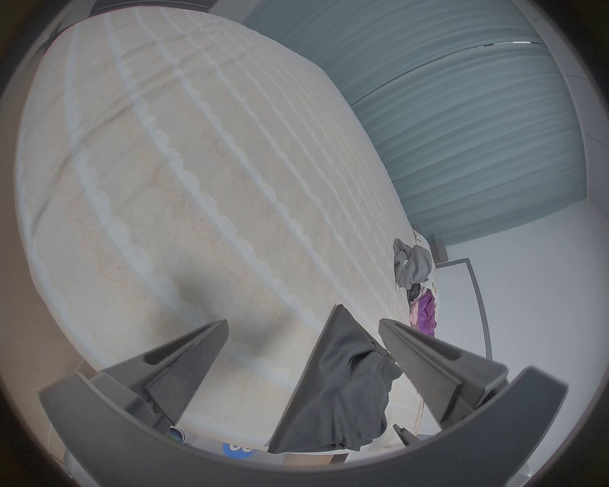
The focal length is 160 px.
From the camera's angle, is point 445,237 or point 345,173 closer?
point 345,173

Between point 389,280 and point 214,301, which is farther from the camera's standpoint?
point 389,280

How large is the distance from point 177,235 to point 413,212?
6.078 feet

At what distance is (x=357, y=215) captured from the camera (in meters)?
0.390

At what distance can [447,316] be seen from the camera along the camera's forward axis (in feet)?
3.053

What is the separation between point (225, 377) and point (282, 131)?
34.7 cm

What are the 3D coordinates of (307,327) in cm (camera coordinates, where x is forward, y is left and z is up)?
(19.1, -0.4, -10.3)

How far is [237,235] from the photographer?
0.157 metres

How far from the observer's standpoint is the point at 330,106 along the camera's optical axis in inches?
21.82

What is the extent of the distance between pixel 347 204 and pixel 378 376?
0.380 m

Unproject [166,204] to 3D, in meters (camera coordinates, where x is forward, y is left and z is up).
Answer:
(0.111, 0.116, 0.034)

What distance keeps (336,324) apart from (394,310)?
0.340m

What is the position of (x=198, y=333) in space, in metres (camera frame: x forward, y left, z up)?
(0.068, 0.054, -0.045)

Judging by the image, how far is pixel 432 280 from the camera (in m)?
0.879

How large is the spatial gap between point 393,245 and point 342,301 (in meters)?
0.442

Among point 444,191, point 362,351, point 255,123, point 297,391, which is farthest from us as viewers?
point 444,191

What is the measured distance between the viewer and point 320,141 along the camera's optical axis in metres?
0.355

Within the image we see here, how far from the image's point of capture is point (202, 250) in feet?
0.419

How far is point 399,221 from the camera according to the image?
2.725 feet

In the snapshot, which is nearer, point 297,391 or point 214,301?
point 214,301

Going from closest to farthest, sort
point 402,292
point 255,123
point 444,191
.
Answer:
point 255,123 < point 402,292 < point 444,191

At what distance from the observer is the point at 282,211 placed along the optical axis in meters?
0.210

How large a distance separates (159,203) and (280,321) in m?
0.162
